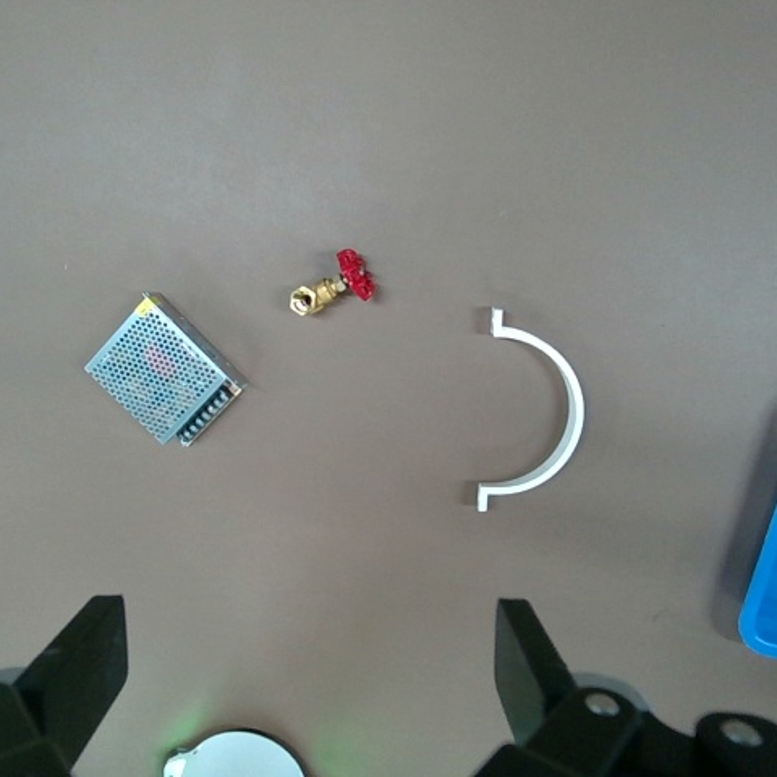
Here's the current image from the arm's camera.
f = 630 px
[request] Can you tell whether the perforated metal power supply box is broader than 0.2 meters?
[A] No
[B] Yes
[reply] [A]
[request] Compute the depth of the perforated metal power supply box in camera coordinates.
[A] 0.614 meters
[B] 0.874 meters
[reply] [A]
